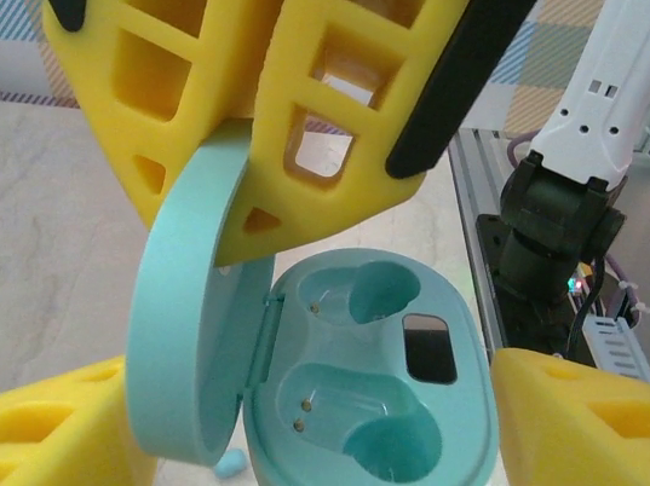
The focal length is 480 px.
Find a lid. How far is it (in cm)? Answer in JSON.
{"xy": [195, 313], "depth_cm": 5.1}
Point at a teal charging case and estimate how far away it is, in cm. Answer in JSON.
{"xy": [351, 362], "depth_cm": 7.9}
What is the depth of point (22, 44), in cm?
70.2
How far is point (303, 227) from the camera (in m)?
0.07
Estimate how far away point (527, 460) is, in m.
0.08
